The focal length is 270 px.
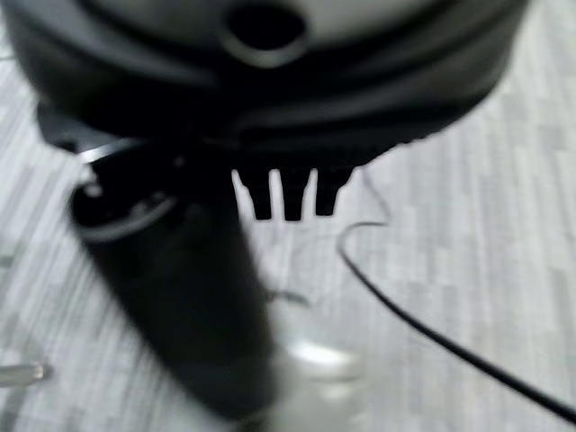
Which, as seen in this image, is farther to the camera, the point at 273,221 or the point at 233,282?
the point at 273,221

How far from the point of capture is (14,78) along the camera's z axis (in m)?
0.817

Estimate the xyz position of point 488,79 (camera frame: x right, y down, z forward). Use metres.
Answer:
(0.046, -0.033, 0.062)

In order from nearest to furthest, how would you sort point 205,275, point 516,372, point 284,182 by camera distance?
1. point 205,275
2. point 284,182
3. point 516,372

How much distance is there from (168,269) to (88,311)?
0.730 meters

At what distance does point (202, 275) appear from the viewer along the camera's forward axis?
6.3cm

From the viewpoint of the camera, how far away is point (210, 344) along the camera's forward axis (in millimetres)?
104

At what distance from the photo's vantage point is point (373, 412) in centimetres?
51.5

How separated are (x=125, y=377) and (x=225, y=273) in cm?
68.4

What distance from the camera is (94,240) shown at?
0.050 m

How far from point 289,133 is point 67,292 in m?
0.789

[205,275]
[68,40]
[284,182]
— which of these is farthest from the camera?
[284,182]

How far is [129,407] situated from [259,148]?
0.717 m

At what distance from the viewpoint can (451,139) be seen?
0.695 metres

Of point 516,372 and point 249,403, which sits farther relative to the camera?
point 516,372

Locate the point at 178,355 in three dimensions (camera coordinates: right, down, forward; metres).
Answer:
(-0.042, 0.050, 0.105)

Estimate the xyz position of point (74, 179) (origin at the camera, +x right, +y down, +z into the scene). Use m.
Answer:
(-0.555, -0.120, 0.716)

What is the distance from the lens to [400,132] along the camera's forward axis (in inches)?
2.53

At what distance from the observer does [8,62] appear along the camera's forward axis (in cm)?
83.7

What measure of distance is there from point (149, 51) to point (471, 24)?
2.33 inches

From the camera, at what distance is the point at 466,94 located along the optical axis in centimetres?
6.0

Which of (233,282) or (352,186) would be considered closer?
(233,282)
